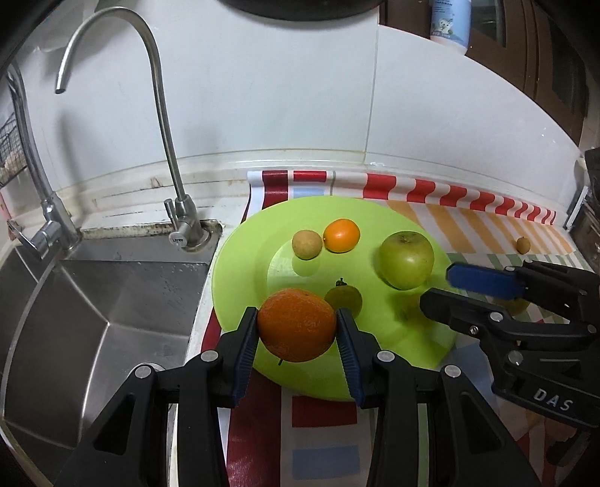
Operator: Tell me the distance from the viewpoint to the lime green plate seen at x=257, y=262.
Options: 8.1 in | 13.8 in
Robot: 8.1 in
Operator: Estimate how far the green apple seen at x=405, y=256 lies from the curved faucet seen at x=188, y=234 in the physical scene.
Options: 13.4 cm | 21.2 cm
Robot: 21.2 cm
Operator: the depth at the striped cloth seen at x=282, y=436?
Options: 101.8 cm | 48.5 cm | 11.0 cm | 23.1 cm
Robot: 11.0 cm
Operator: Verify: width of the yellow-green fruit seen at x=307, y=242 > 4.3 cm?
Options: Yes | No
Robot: No
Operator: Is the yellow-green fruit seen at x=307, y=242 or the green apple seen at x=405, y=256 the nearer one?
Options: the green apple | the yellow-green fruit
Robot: the green apple
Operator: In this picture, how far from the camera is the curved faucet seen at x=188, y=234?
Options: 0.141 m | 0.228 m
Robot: 0.228 m
